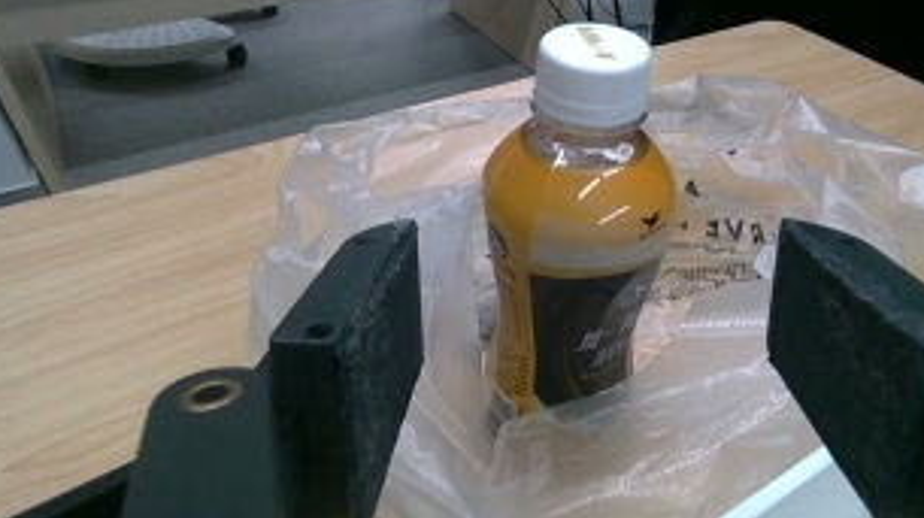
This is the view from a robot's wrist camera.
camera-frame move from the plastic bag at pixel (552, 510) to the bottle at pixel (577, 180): 0.7 cm right, 8.0 cm up and 1.7 cm forward
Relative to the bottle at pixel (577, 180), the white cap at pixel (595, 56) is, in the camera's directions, 0.4 cm right, 3.0 cm up and 1.1 cm back.
